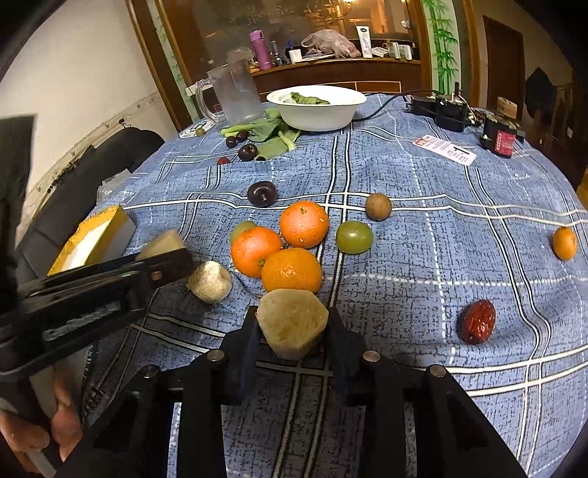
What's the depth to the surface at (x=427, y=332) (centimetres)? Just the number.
10.6
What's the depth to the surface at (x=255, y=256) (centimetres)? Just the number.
14.2
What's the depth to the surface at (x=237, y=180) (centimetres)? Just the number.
25.2
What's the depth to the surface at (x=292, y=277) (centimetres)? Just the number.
12.2
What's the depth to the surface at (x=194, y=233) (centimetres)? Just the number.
20.7
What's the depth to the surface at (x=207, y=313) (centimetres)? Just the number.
14.6
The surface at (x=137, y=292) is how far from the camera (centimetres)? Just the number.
6.9
